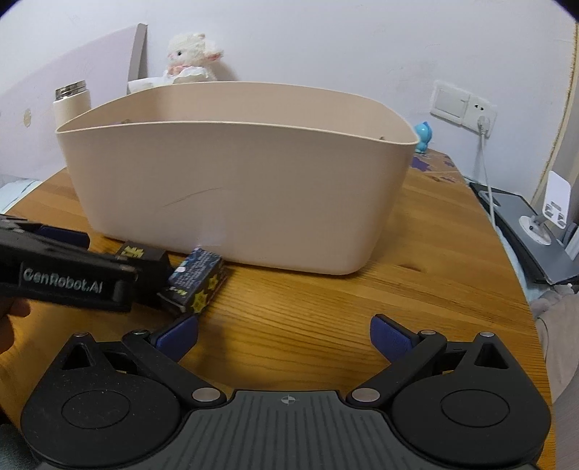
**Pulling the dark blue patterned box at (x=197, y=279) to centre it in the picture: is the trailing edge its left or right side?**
Left

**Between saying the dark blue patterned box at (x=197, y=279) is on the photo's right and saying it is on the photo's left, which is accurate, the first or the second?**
The second

